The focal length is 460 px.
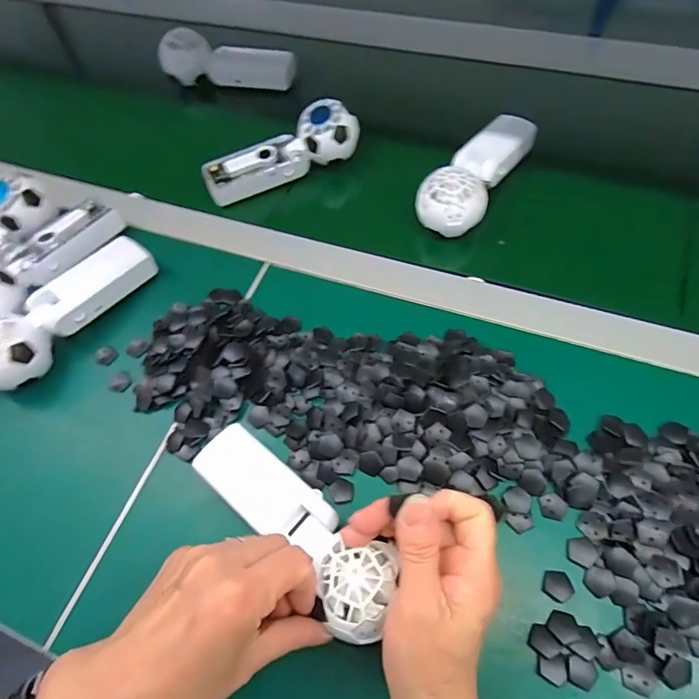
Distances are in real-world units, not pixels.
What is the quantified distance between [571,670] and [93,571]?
32.7cm

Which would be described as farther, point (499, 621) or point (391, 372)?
point (391, 372)

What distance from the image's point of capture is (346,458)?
13.88 inches

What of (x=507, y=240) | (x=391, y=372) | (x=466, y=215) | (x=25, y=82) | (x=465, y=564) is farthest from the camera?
(x=25, y=82)

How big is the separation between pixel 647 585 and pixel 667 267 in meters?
0.272

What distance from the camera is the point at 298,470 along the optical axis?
1.157ft

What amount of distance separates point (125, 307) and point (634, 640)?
47.5 cm

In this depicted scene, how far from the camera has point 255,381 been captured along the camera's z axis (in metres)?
0.385

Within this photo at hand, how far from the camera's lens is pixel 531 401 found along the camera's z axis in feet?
1.177

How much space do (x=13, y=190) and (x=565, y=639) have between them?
1.945 feet

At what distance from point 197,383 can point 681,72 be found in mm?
894

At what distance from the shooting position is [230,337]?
1.307ft

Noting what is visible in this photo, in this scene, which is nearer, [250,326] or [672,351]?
[250,326]

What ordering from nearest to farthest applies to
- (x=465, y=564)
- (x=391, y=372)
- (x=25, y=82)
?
(x=465, y=564), (x=391, y=372), (x=25, y=82)

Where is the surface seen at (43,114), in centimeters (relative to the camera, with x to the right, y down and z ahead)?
(-95.0, -72.7, 142.4)

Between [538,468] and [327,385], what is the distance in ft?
0.566

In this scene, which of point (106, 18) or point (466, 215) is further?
point (106, 18)

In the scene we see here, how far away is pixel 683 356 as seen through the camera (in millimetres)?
485

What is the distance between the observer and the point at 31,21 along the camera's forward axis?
1294 millimetres

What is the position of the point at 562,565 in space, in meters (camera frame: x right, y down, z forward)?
(0.144, 0.146, 0.309)

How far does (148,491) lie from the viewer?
1.169 feet

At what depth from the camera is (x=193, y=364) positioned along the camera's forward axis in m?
0.392

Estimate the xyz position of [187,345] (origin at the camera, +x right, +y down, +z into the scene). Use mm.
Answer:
(-141, -4, 400)
